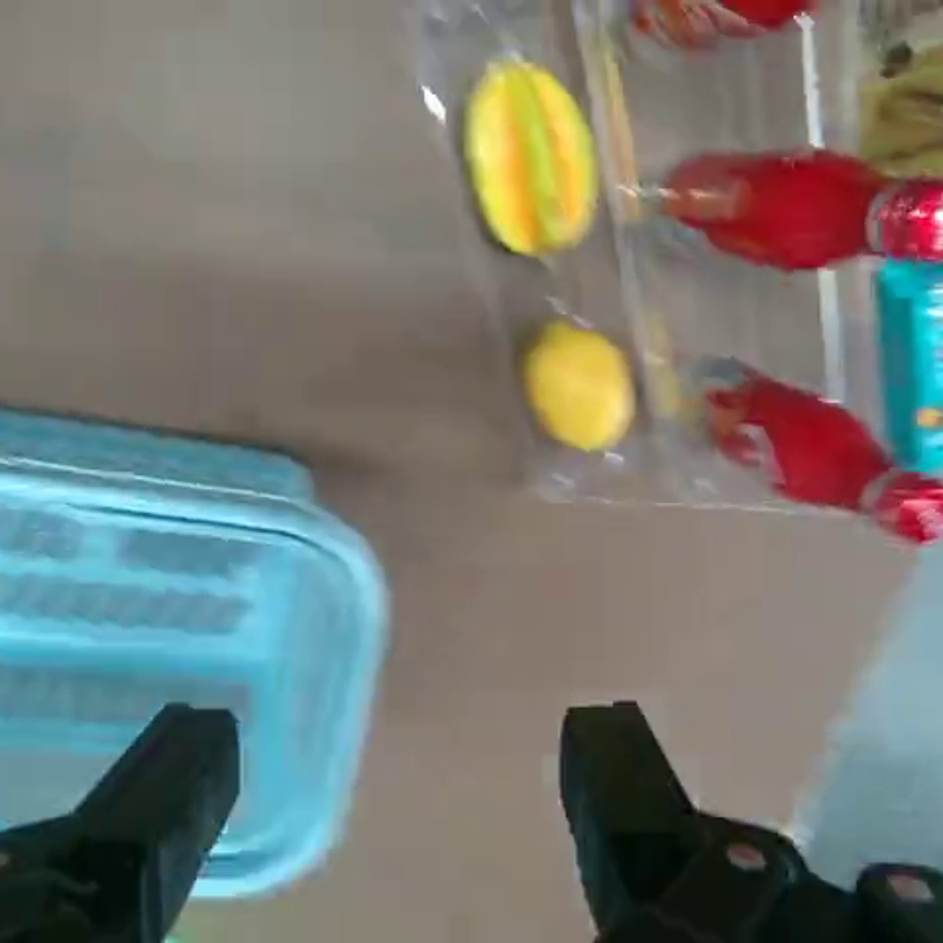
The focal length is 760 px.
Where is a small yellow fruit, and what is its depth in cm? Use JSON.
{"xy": [578, 384], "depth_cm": 47.5}
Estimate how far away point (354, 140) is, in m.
0.452
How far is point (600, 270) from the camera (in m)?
0.509
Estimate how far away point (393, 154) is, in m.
0.458
